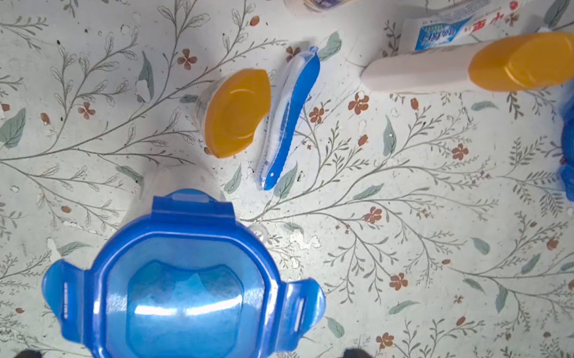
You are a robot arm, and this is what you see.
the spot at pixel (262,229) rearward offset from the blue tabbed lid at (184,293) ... 6.7 in
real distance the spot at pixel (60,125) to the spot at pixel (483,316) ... 17.4 in
